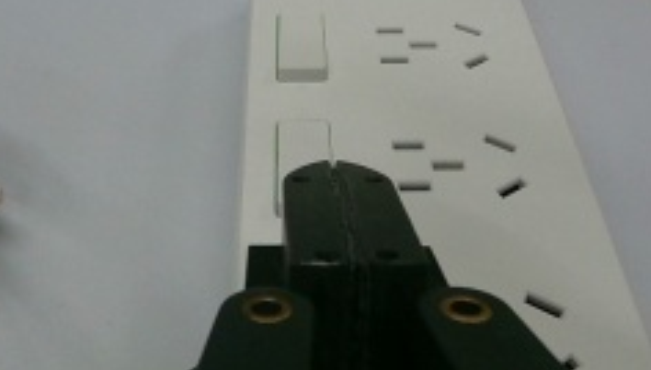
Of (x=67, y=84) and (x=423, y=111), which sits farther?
(x=67, y=84)

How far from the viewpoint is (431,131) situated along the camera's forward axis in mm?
157

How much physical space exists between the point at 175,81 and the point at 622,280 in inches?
5.59

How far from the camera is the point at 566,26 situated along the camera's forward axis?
8.74 inches

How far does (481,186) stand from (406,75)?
4.0 centimetres

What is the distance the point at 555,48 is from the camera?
0.214 m

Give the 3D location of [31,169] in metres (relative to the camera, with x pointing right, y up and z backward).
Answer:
(-0.088, 0.005, -0.174)

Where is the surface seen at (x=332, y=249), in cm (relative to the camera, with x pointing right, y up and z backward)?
(0.1, -0.8, -7.9)

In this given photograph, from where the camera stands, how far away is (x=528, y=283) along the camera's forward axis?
13.3cm

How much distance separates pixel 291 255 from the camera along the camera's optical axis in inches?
3.08

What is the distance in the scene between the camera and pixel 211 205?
0.556 ft

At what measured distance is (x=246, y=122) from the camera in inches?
6.18

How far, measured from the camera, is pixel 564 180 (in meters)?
0.149

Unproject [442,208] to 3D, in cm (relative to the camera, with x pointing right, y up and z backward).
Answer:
(2.7, -0.5, -14.3)

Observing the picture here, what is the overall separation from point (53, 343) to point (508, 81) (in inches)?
5.42

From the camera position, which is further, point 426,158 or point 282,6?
point 282,6

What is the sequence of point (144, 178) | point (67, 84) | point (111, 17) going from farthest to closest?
1. point (111, 17)
2. point (67, 84)
3. point (144, 178)

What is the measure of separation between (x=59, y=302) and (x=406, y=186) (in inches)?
3.65

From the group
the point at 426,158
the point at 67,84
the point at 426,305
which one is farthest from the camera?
the point at 67,84

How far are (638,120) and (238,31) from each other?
5.34 inches

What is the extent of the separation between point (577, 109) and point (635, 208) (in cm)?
3.8

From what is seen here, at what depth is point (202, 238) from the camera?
6.41 inches

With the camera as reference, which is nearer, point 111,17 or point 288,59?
point 288,59
